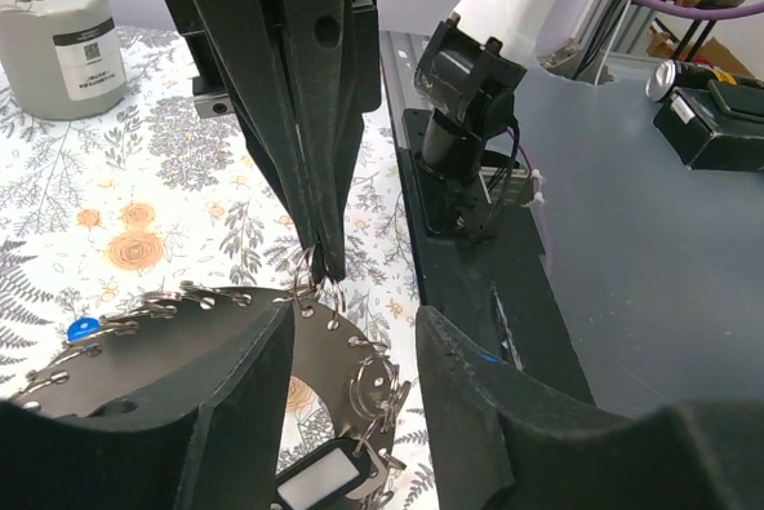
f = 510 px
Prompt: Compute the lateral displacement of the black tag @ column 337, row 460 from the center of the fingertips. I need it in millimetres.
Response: Left: 6 mm.

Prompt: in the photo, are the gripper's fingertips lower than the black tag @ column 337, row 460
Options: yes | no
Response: no

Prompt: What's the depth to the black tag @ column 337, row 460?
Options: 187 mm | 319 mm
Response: 187 mm

